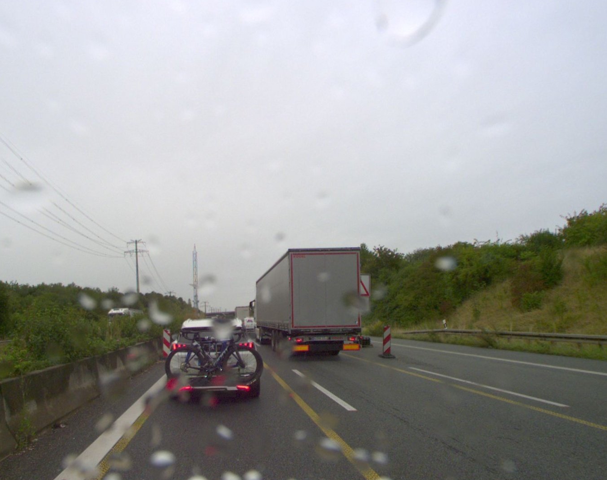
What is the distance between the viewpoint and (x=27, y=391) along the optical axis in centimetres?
503

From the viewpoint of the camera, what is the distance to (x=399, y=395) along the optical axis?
28.1ft

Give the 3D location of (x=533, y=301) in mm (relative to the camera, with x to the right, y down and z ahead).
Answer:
(12891, 3789, 28358)

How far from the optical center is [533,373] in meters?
12.2

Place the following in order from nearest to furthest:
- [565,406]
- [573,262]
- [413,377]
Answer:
[565,406] < [413,377] < [573,262]

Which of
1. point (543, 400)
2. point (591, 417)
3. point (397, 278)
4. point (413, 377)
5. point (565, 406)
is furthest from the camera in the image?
point (397, 278)

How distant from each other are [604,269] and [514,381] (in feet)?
67.3

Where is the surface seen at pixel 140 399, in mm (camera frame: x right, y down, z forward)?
(-3200, 3033, 7754)

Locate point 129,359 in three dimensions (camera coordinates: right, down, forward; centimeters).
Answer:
(-494, 329, 1131)

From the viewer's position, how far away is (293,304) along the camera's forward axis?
49.1 ft

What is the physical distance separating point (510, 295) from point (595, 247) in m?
5.76

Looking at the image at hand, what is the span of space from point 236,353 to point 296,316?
7.67 meters

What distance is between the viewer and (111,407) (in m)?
6.83

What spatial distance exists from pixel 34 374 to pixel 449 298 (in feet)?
119

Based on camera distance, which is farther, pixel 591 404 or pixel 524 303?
pixel 524 303

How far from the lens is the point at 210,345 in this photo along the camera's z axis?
24.5ft

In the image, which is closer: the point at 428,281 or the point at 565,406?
the point at 565,406

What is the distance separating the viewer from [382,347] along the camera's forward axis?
17.1 m

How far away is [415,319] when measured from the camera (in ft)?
132

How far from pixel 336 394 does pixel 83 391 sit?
16.2 ft

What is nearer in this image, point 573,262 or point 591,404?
point 591,404

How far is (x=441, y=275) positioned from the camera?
134 ft

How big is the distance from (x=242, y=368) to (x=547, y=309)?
24601mm
